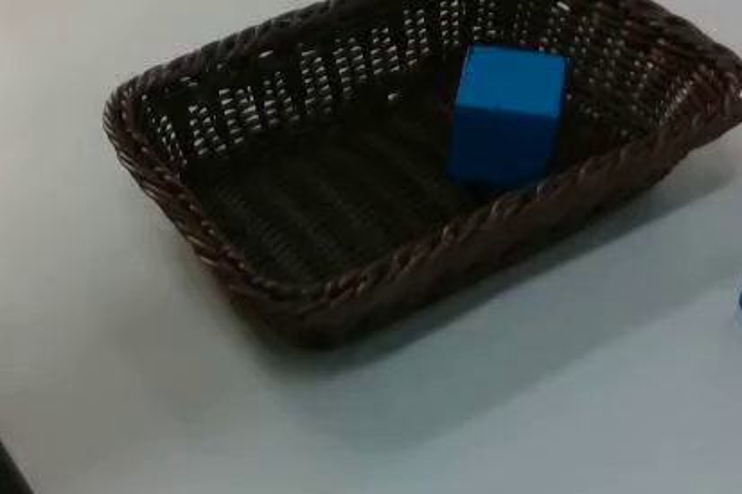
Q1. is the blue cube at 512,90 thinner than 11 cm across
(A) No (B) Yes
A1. (B)

